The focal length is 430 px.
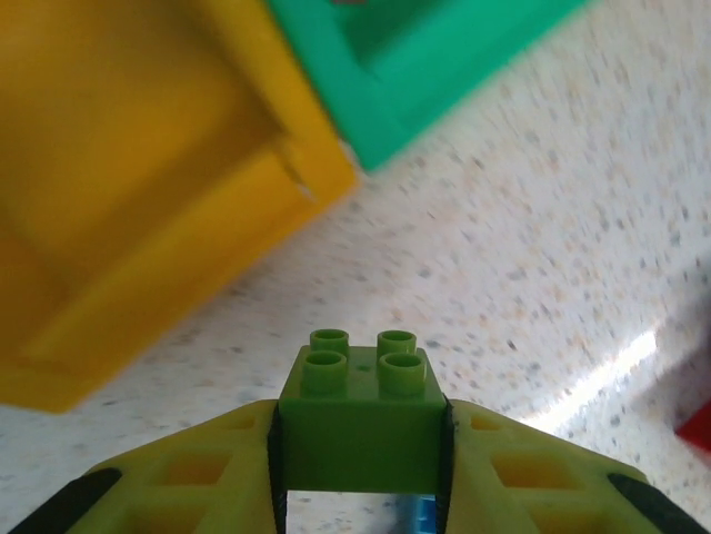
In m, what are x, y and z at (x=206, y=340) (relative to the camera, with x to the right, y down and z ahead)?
(-0.056, 0.028, 0.162)

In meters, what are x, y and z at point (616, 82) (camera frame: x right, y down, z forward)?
(0.095, -0.067, 0.157)

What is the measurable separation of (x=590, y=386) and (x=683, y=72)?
0.12 metres

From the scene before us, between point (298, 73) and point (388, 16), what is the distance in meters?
0.04

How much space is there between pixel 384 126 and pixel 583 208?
8.8 centimetres

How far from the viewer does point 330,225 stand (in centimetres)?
16.0

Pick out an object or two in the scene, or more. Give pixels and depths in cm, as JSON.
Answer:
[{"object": "green bin", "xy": [433, 56], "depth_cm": 11.5}, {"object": "small lime green brick", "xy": [358, 415], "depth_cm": 8.2}]

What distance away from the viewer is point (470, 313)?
0.16 meters

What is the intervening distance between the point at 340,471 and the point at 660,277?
0.466ft

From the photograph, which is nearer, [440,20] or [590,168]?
[440,20]

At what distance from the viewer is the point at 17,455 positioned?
0.17 meters

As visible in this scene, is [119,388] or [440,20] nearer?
[440,20]

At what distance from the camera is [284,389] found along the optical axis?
87mm

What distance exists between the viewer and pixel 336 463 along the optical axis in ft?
0.27

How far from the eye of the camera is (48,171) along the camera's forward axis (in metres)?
0.16

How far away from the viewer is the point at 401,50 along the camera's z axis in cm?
11.1

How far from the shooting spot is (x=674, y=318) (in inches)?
6.24

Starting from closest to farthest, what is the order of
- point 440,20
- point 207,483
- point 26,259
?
point 207,483, point 440,20, point 26,259
